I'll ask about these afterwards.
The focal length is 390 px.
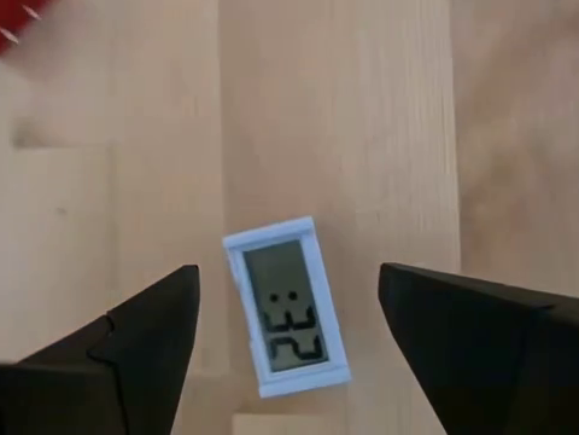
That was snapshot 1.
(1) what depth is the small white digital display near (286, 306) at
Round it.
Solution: 15 cm.
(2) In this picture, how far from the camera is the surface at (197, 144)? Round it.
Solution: 16 cm.
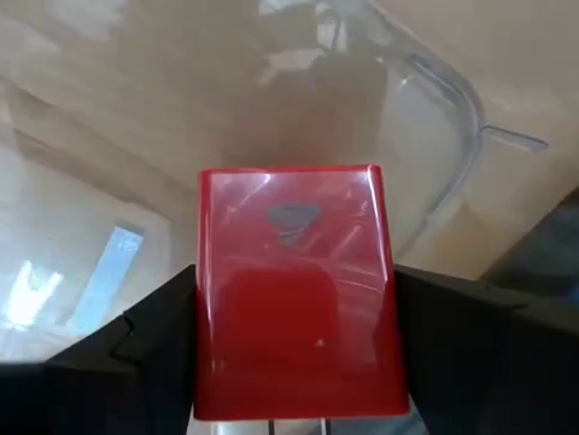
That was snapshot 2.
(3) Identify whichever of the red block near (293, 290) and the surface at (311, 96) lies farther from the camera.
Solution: The surface at (311, 96).
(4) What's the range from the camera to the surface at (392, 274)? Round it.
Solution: 9 cm.
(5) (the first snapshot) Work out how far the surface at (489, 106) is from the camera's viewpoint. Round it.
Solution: 16 cm.
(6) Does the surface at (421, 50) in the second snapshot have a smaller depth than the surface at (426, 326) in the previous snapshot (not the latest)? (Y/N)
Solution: N.
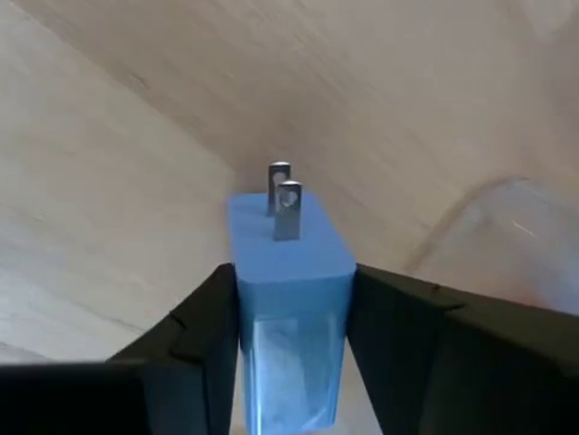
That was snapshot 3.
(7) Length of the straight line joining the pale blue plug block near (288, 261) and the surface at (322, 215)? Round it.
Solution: 3 cm.
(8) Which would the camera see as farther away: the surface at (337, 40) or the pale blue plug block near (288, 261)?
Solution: The surface at (337, 40).
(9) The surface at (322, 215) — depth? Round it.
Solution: 12 cm.
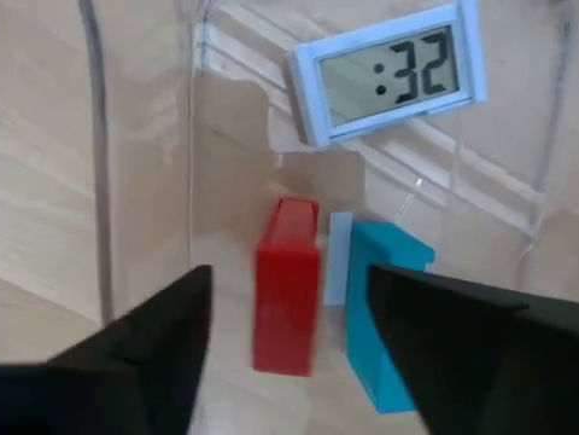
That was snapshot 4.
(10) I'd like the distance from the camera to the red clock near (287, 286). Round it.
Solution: 10 cm.
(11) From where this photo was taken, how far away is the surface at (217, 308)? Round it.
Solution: 17 cm.
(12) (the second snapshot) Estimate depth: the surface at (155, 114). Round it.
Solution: 11 cm.
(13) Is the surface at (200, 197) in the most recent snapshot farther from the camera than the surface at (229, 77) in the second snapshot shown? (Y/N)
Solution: Y.
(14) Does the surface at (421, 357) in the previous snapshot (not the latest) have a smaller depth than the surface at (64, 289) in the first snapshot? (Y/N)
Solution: Y.
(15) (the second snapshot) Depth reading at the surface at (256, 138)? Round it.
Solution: 12 cm.
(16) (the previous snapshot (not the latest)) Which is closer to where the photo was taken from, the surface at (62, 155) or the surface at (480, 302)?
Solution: The surface at (480, 302).
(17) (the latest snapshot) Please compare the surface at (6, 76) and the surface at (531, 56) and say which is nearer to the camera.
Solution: The surface at (6, 76).
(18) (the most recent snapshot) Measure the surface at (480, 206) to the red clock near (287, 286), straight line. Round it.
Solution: 11 cm.
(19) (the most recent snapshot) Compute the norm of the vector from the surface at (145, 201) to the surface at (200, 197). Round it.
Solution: 2 cm.
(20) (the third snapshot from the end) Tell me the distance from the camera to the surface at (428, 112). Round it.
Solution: 12 cm.
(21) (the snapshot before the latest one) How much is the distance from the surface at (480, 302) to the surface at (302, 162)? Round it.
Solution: 8 cm.
